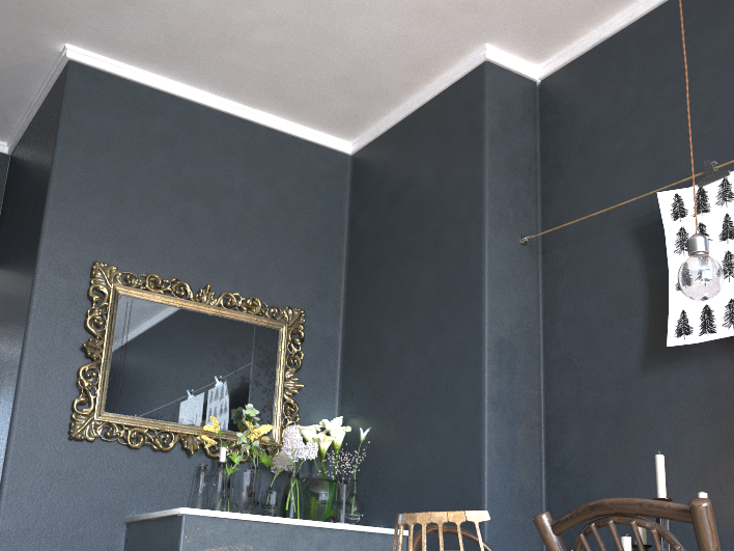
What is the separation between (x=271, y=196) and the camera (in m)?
4.56

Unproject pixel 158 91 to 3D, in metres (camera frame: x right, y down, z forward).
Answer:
(-0.99, -0.86, 4.37)

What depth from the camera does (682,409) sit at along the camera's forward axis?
10.2ft

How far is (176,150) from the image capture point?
14.3 feet

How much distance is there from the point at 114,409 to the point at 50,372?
0.99 feet

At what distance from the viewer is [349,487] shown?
3873 millimetres

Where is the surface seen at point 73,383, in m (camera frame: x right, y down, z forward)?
(-1.22, 0.45, 3.77)

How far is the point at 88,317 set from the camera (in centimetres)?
385

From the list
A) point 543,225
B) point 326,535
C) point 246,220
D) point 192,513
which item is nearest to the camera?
point 192,513

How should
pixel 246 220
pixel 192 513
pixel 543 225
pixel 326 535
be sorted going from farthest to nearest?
1. pixel 246 220
2. pixel 543 225
3. pixel 326 535
4. pixel 192 513

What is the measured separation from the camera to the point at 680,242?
3162mm

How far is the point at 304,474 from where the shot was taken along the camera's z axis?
4.00 m

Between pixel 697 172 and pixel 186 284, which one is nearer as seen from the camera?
pixel 697 172

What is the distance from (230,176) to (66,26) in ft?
3.23

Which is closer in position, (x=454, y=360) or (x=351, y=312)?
(x=454, y=360)

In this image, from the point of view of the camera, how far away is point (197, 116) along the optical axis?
446 cm

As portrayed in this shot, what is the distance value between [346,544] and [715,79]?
221 centimetres

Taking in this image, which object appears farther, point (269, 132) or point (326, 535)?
point (269, 132)

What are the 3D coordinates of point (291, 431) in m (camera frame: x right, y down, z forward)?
(-0.31, 0.65, 3.80)

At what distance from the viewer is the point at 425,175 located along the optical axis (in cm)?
425

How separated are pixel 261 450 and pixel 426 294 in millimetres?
1039

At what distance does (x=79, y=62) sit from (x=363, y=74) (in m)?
1.29

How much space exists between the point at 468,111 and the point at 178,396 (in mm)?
1777
